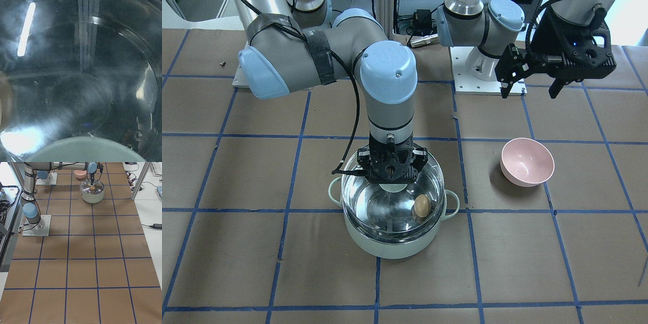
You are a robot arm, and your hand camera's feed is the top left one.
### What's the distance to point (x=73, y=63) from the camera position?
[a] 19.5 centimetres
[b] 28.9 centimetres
b

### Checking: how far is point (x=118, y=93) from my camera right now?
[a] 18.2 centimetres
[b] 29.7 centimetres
b

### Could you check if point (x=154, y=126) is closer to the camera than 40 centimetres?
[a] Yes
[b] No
a

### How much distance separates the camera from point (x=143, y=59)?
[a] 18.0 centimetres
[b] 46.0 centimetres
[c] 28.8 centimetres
c

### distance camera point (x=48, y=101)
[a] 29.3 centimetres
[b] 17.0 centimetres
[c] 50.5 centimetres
a

